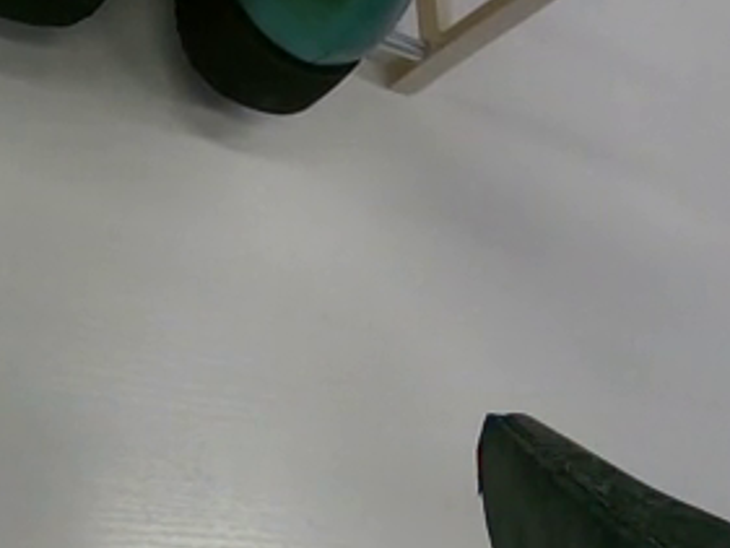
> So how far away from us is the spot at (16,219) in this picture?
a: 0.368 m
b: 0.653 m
a
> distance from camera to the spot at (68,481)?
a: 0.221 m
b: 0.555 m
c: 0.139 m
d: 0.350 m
d
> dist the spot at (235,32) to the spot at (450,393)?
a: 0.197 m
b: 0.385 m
a
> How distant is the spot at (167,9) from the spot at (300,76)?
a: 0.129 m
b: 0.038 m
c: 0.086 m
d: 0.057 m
c
